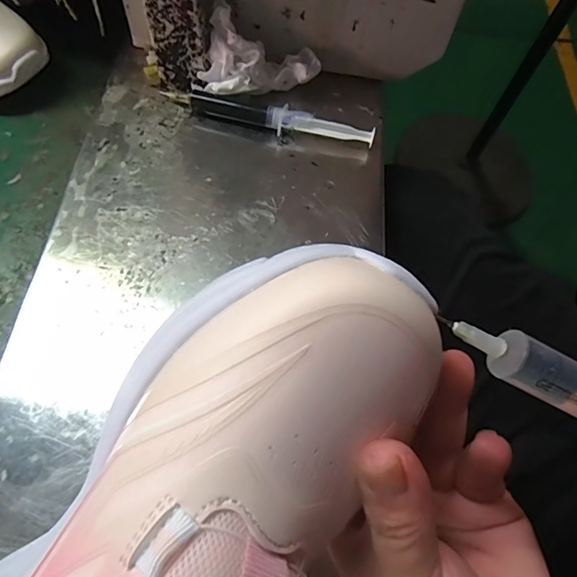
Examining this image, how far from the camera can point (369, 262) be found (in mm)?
130

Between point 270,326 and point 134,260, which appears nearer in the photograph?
point 270,326

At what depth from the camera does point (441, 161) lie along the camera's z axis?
1.286 meters

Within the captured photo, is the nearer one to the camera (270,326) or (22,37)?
(270,326)

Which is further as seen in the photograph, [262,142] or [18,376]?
[262,142]

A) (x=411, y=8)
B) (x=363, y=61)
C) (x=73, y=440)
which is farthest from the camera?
(x=363, y=61)

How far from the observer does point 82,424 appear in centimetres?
26.3

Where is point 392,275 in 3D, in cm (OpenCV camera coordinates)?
(3.0, -0.4, 12.7)

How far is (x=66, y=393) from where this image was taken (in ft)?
0.880

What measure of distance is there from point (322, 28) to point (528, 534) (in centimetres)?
37.2

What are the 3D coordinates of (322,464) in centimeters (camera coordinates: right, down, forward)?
(0.9, 4.9, 12.6)

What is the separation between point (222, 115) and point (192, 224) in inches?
4.12

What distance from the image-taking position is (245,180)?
34.7cm

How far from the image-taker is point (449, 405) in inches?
6.66

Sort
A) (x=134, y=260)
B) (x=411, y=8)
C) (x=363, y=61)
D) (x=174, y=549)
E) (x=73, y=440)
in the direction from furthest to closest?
(x=363, y=61), (x=411, y=8), (x=134, y=260), (x=73, y=440), (x=174, y=549)

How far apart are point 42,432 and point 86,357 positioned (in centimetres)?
4.7

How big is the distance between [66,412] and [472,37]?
180.9 cm

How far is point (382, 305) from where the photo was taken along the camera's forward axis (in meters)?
0.121

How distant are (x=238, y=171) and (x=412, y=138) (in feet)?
3.476

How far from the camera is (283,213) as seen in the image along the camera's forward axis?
335 millimetres

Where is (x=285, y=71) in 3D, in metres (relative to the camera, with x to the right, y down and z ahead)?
(-0.003, -0.183, 0.376)

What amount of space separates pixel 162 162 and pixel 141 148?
0.022m

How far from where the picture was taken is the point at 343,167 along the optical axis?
36.7 cm
